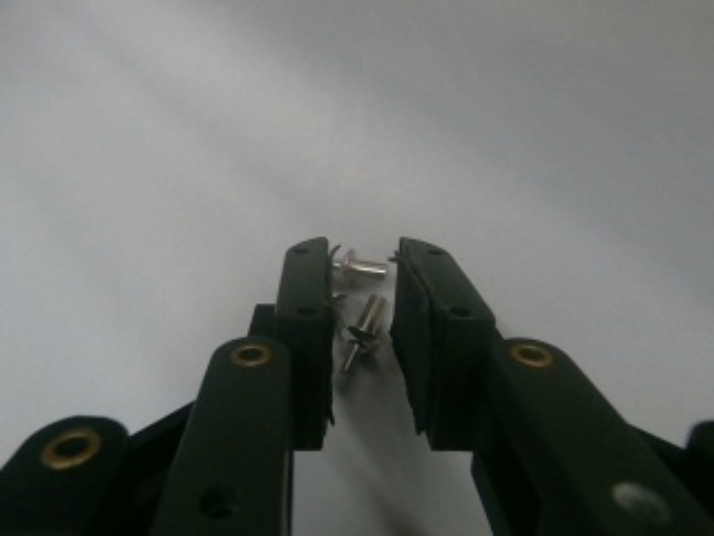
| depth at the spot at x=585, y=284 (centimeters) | 12.1 |
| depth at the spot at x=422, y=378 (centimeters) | 8.1 |
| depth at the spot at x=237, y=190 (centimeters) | 13.8 |
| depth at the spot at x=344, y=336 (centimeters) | 9.9 |
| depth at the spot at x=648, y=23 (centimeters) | 16.7 |
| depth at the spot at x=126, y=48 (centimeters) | 17.3 |
